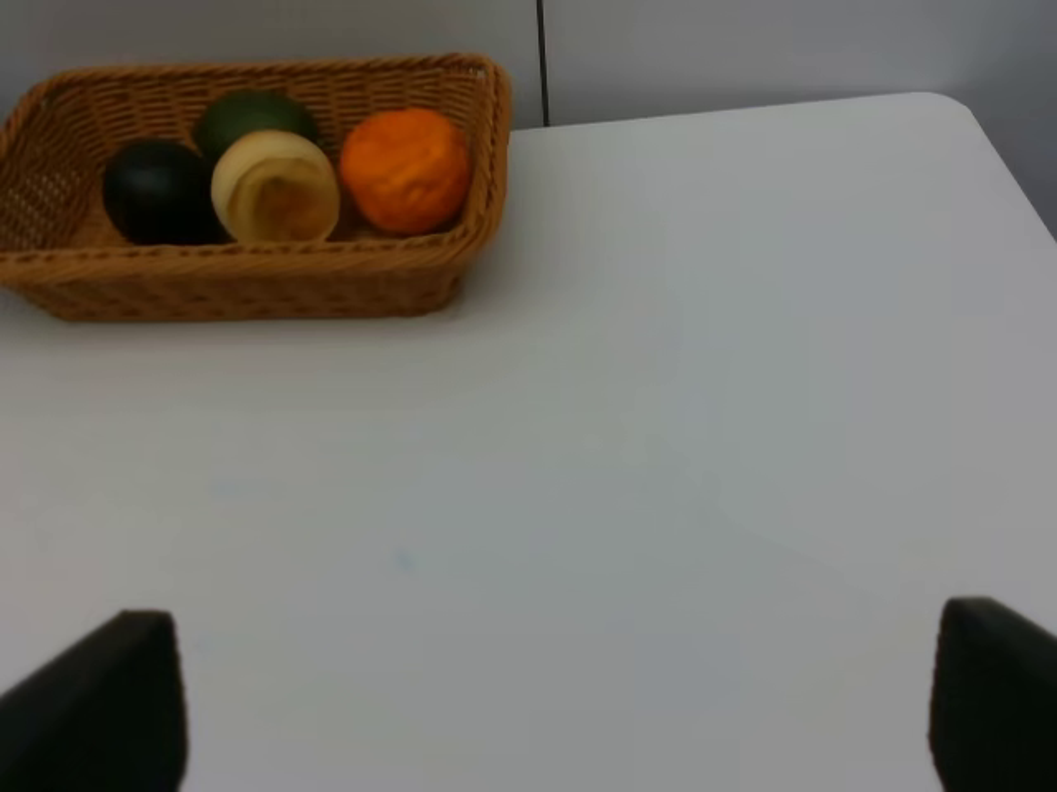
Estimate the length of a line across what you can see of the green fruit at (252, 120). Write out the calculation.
Physical size ≈ 7.0 cm
Edges: (191, 133), (308, 110)
Apparent size = √((308 - 191)² + (133 - 110)²) = 119 px
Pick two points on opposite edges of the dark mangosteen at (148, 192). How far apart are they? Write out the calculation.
Physical size ≈ 5.6 cm
Edges: (103, 192), (208, 192)
Apparent size = 208 - 103 = 105 px
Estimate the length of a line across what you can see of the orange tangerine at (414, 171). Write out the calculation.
Physical size ≈ 7.5 cm
Edges: (342, 180), (473, 164)
Apparent size = √((473 - 342)² + (180 - 164)²) = 132 px
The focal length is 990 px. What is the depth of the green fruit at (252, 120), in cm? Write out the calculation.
Distance from the camera = focal length × physical size / apparent size = 990 × 7.0 / 119 = 58.2 cm
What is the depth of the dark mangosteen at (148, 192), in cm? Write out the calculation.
Distance from the camera = focal length × physical size / apparent size = 990 × 5.6 / 105 = 52.8 cm
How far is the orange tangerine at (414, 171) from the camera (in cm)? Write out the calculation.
Distance from the camera = focal length × physical size / apparent size = 990 × 7.5 / 132 = 56.2 cm
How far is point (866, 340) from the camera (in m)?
0.52
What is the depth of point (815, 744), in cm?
37.8
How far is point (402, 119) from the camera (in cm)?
57.1
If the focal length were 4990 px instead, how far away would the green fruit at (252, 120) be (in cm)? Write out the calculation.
Distance from the camera = focal length × physical size / apparent size = 4990 × 7.0 / 119 = 293.5 cm
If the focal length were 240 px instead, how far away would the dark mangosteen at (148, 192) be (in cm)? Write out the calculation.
Distance from the camera = focal length × physical size / apparent size = 240 × 5.6 / 105 = 12.8 cm
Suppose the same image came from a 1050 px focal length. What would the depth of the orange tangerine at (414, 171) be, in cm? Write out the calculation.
Distance from the camera = focal length × physical size / apparent size = 1050 × 7.5 / 132 = 59.7 cm
